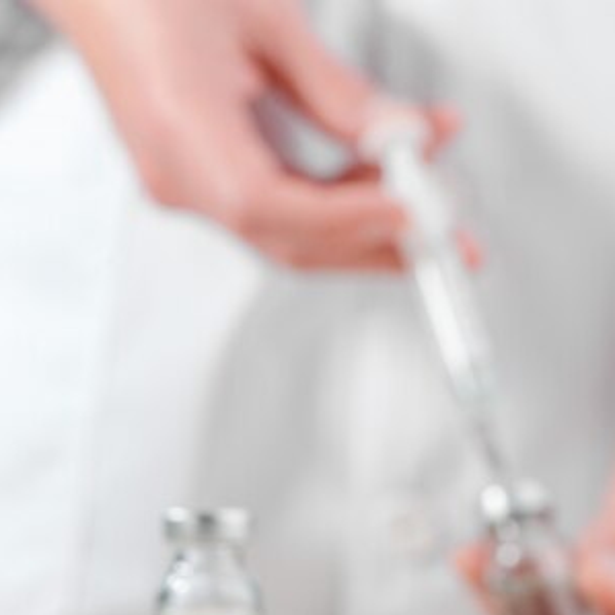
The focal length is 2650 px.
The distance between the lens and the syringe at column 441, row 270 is 62.6 cm.
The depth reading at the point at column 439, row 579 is 65.5 cm.
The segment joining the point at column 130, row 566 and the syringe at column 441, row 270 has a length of 10.8 cm.
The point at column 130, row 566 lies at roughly 65.2 cm from the camera.
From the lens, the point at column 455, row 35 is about 66.9 cm away.
